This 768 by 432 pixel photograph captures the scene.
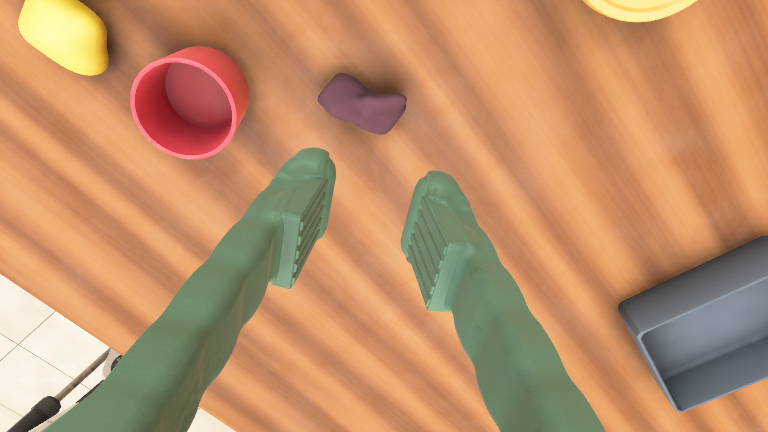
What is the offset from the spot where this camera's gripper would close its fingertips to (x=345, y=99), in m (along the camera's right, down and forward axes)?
(-0.019, -0.068, 0.140)

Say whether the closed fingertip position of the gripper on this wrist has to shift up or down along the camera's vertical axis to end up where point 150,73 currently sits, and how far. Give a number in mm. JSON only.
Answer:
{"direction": "up", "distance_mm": 78}

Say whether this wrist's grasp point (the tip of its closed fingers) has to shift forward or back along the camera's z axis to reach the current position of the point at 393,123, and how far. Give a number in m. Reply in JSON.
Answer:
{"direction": "forward", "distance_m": 0.160}

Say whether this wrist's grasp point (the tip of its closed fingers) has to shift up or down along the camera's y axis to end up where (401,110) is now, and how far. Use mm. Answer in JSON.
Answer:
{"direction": "up", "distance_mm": 65}

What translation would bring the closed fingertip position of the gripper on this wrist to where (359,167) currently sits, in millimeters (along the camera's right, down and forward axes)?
(-13, -31, 190)

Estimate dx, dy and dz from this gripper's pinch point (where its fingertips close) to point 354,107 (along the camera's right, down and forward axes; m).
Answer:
(-0.014, -0.064, 0.143)

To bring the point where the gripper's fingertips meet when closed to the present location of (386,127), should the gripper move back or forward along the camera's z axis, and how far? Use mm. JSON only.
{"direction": "forward", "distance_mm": 158}

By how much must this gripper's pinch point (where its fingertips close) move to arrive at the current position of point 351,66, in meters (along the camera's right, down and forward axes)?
(-0.016, -0.094, 0.155)

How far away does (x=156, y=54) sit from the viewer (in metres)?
0.33

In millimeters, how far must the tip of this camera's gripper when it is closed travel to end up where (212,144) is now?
178

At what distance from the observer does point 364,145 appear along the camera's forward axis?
35.8 cm

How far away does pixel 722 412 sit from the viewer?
1.643ft

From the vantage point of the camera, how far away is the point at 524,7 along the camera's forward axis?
317mm

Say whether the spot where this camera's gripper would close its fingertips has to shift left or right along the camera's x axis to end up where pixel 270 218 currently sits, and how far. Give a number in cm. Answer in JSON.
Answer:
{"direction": "left", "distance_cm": 2.5}

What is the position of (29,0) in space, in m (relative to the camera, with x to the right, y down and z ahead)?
(-0.198, -0.120, 0.283)

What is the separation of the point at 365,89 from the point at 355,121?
0.02 m

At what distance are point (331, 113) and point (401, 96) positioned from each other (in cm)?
4.5

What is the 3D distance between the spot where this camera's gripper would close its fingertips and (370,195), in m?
0.20

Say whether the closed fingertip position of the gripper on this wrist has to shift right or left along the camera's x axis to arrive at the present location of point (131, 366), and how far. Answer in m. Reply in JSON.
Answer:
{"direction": "left", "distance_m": 0.037}

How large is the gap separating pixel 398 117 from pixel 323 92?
0.05 meters
